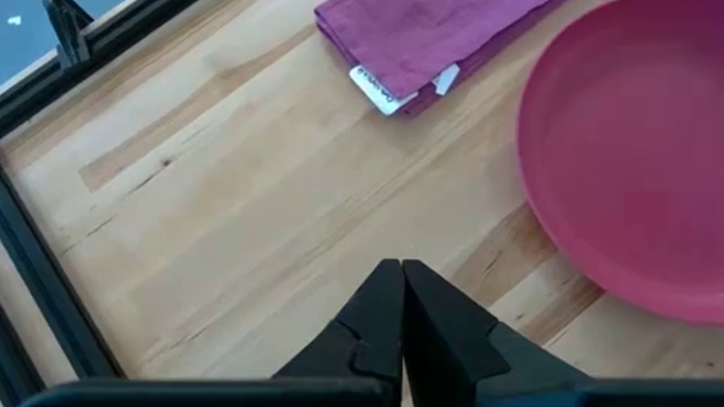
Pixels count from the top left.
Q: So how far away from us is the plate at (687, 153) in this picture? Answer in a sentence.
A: In camera coordinates, the plate at (687, 153) has a depth of 14.3 inches.
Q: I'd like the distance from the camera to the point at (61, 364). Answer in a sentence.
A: From the lens, the point at (61, 364) is about 14.5 inches away.
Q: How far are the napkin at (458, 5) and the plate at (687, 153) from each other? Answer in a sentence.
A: Measured point to point, the napkin at (458, 5) and the plate at (687, 153) are 8.5 inches apart.
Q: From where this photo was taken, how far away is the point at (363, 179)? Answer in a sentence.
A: The photo places the point at (363, 179) at a depth of 15.3 inches.
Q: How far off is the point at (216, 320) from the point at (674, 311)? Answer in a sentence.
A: The segment joining the point at (674, 311) and the point at (216, 320) has a length of 13.0 inches.
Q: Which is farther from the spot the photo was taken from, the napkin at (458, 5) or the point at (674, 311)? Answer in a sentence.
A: As for the napkin at (458, 5) and the point at (674, 311), the farther away is the napkin at (458, 5).
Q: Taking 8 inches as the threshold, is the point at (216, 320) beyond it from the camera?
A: Yes
